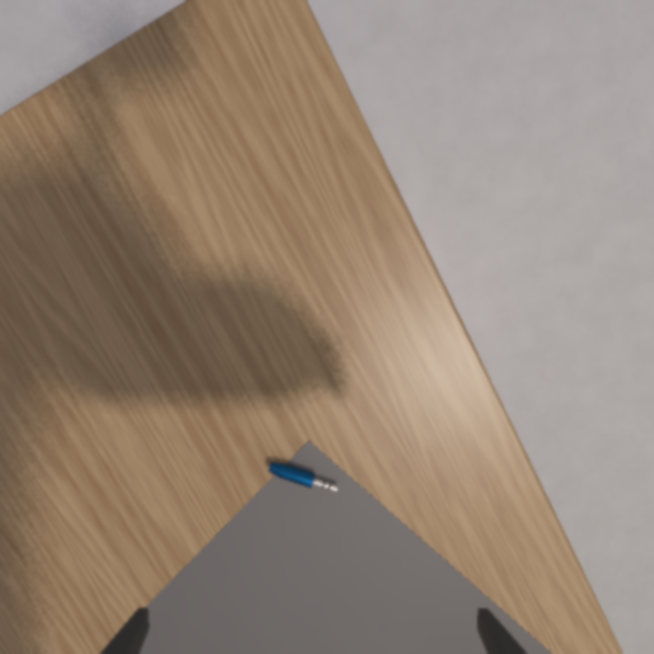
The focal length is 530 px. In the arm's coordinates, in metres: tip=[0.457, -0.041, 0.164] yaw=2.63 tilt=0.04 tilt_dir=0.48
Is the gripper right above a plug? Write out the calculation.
Plug: at (298, 476)
Going straight down, the gripper lands at: (314, 448)
Offset right in the picture ≈ -0.008 m
Offset up in the picture ≈ -0.012 m
Picture right, in the arm's axes = (cos(yaw), sin(yaw)) = (cos(2.63), sin(2.63)) = (-0.872, 0.490)
Picture up, in the arm's axes = (-sin(yaw), cos(yaw)) = (-0.490, -0.872)
Move = offset right × picture right + offset up × picture up = -0.008 × (-0.872, 0.490) + (-0.012) × (-0.490, -0.872) = (0.013, 0.007) m
New position = tip + move = (0.457, -0.041) + (0.013, 0.007) = (0.470, -0.034) m
Distance to move = √(0.013² + 0.007²) = 0.015 m
Lined up (within 0.02 m)? 0.015 < 0.02, so yes
